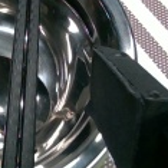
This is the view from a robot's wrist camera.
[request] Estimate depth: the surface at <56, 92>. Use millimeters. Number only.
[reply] 171
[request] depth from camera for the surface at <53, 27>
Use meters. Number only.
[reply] 0.175
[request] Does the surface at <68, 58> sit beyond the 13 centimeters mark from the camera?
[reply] Yes.
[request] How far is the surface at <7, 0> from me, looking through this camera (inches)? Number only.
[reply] 6.9
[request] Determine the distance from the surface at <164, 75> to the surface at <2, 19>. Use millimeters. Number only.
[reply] 102
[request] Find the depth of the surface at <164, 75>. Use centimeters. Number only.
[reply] 20.1
